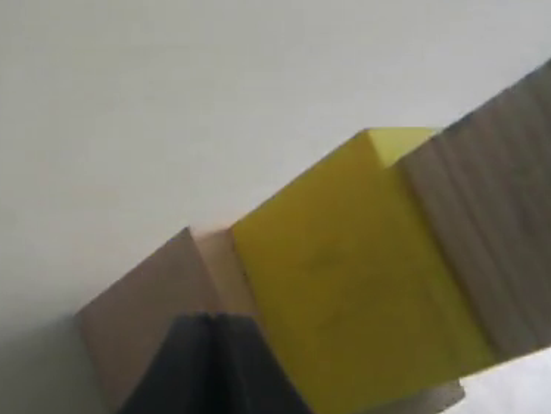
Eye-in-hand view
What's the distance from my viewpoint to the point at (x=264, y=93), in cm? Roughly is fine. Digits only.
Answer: 38
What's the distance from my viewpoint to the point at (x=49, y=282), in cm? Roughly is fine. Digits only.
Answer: 25
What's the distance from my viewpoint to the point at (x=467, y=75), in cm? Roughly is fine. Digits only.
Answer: 54
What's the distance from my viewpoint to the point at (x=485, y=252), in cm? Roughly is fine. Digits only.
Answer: 16
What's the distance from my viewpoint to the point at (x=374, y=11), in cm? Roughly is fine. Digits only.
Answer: 50
